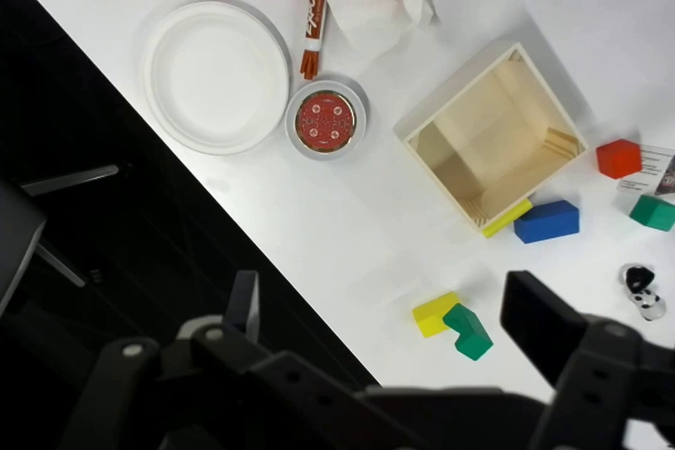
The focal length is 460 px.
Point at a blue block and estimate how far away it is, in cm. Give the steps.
Pixel: (546, 221)
Endpoints: (543, 204), (550, 239)
Size in the image = √((550 - 543)² + (239 - 204)²) = 36 px
Actual size ≈ 4.1 cm
Distance = focal length × actual size / size in the image = 460 × 4.1 / 36 = 52.4 cm
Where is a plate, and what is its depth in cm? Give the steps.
Pixel: (217, 77)
Endpoints: (143, 87), (288, 67)
Size in the image = √((288 - 143)² + (87 - 67)²) = 146 px
Actual size ≈ 15.0 cm
Distance = focal length × actual size / size in the image = 460 × 15.0 / 146 = 47.3 cm
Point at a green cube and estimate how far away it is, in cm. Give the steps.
Pixel: (655, 213)
Endpoints: (649, 227), (662, 199)
Size in the image = √((662 - 649)² + (227 - 199)²) = 31 px
Actual size ≈ 3.2 cm
Distance = focal length × actual size / size in the image = 460 × 3.2 / 31 = 47.5 cm
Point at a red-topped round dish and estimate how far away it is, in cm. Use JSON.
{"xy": [327, 120], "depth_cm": 49.4}
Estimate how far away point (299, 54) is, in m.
0.470
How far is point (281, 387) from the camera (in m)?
0.088
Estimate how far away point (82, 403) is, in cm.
9.0
